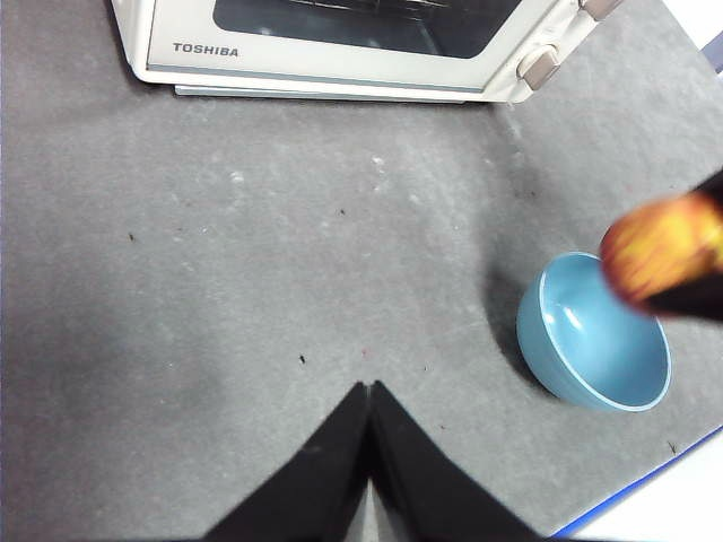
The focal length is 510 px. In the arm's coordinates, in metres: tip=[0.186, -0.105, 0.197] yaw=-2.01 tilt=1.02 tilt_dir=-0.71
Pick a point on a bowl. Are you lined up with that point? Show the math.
Bowl: pixel (594, 344)
Spot straight below the gripper: (230, 521)
Offset right in the image ≈ 0.275 m
Offset up in the image ≈ 0.146 m
Image right, in the arm's axes = (cos(yaw), sin(yaw)) = (cos(-2.01), sin(-2.01)) = (-0.425, -0.905)
Image up, in the arm's axes = (-sin(yaw), cos(yaw)) = (0.905, -0.425)
Move = offset right × image right + offset up × image up = 0.275 × (-0.425, -0.905) + 0.146 × (0.905, -0.425) = (0.015, -0.311) m
Target = tip + move = (0.186, -0.105) + (0.015, -0.311) = (0.201, -0.416) m
Distance to move = √(0.015² + (-0.311)²) = 0.311 m
Lined up (within 0.02 m)? 0.311 ≥ 0.02, so no
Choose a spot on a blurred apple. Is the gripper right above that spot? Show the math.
Blurred apple: pixel (663, 245)
Spot straight below the gripper: (230, 521)
Offset right in the image ≈ 0.181 m
Offset up in the image ≈ 0.119 m
Image right, in the arm's axes = (cos(yaw), sin(yaw)) = (cos(-2.01), sin(-2.01)) = (-0.425, -0.905)
Image up, in the arm's axes = (-sin(yaw), cos(yaw)) = (0.905, -0.425)
Move = offset right × image right + offset up × image up = 0.181 × (-0.425, -0.905) + 0.119 × (0.905, -0.425) = (0.031, -0.214) m
Target = tip + move = (0.186, -0.105) + (0.031, -0.214) = (0.217, -0.319) m
Distance to move = √(0.031² + (-0.214)²) = 0.216 m
Lined up (within 0.02 m)? 0.216 ≥ 0.02, so no
